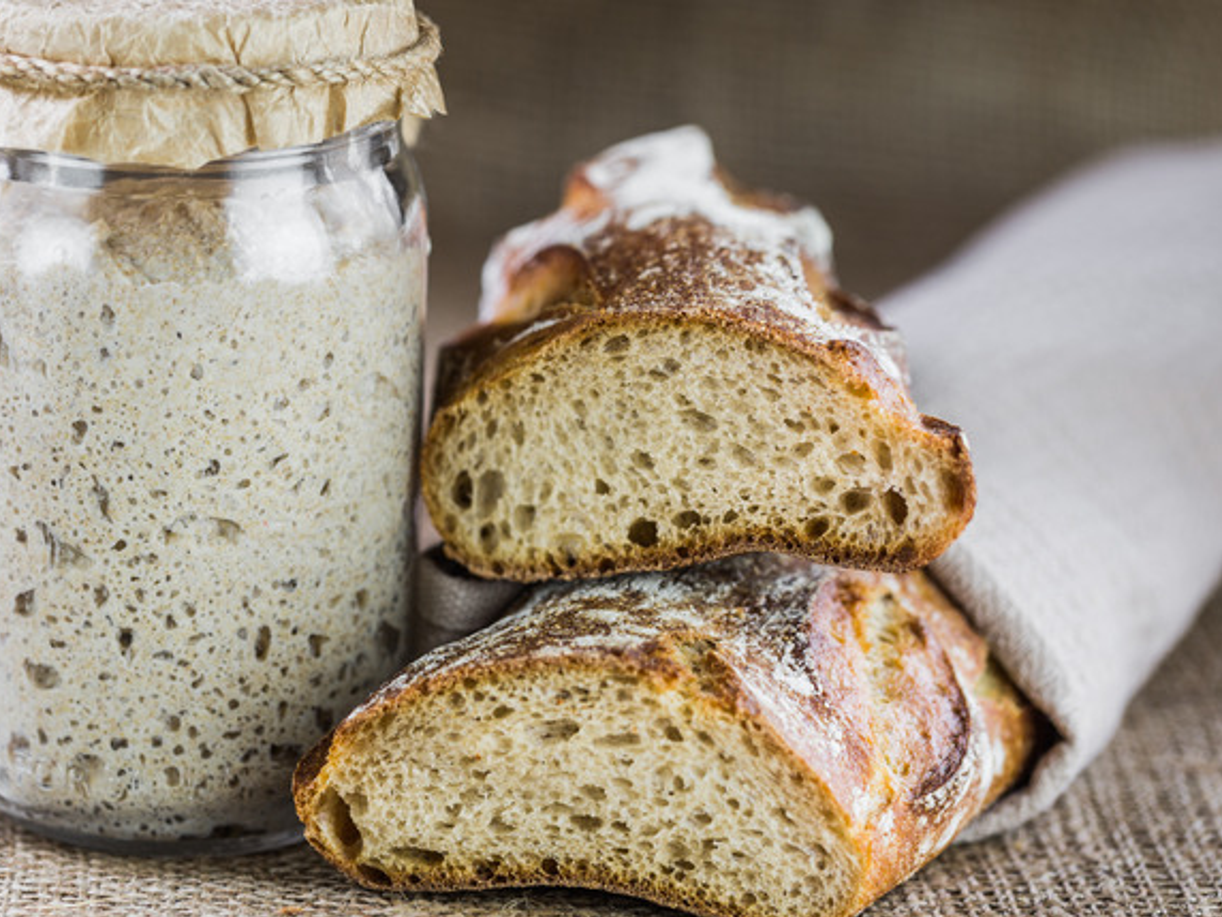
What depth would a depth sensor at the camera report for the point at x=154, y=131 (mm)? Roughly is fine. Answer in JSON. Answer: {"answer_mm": 437}
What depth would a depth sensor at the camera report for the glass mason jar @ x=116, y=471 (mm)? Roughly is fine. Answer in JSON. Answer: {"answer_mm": 458}
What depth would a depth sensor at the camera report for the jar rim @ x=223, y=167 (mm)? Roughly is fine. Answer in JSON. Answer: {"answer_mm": 451}
